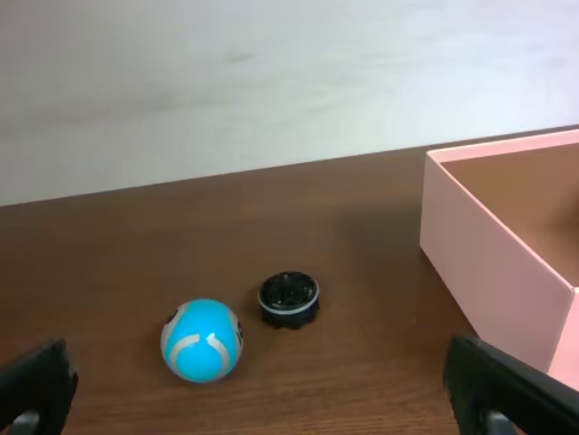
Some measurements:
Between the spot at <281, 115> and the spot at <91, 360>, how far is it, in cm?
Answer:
41.4 cm
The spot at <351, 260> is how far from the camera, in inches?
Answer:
15.9 in
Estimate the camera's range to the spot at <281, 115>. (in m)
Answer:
0.589 m
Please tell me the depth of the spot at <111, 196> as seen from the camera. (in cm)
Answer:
61.2 cm
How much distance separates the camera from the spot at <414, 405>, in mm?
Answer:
263 mm
